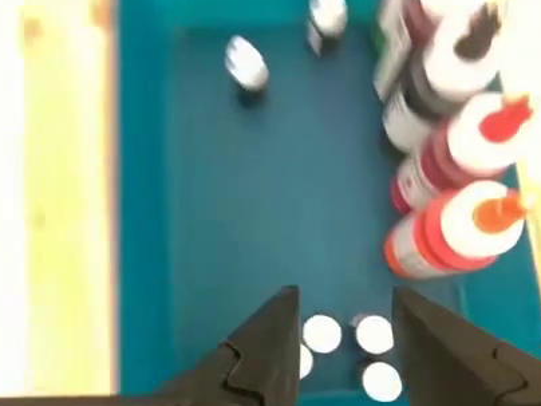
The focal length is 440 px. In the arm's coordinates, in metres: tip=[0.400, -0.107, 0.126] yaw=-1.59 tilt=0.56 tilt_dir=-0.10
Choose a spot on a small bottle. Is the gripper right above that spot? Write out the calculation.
Small bottle: at (327, 6)
Spot straight below the gripper: (310, 309)
Gap right in the picture ≈ 0.007 m
Gap up in the picture ≈ 0.164 m
Picture right, in the arm's axes = (cos(yaw), sin(yaw)) = (cos(-1.59), sin(-1.59)) = (-0.019, -1.000)
Picture up, in the arm's axes = (-sin(yaw), cos(yaw)) = (1.000, -0.019)
Move = gap right × picture right + gap up × picture up = 0.007 × (-0.019, -1.000) + 0.164 × (1.000, -0.019) = (0.164, -0.010) m
Goal = tip + move = (0.400, -0.107) + (0.164, -0.010) = (0.564, -0.117) m
Distance to move = √(0.164² + (-0.010)²) = 0.164 m
Lined up (within 0.02 m)? 0.164 ≥ 0.02, so no
